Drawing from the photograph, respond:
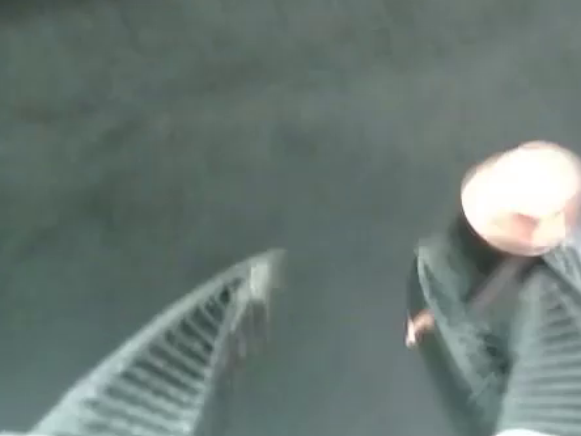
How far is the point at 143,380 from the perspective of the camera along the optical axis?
9.6 cm

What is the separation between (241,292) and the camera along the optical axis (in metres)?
0.12

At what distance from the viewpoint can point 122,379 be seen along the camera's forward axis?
9.6 centimetres

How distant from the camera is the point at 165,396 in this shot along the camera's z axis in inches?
3.70

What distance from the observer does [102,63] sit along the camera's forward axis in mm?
209

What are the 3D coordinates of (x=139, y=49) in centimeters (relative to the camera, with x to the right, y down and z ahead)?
(-5.4, -6.0, 21.3)

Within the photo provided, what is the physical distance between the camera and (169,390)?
0.312 feet

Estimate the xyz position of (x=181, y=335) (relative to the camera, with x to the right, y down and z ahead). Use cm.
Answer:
(-1.9, 2.1, 10.8)

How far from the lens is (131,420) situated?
8.8 cm

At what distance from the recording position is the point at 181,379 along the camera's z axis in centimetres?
9.8

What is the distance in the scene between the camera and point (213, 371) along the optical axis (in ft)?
0.33
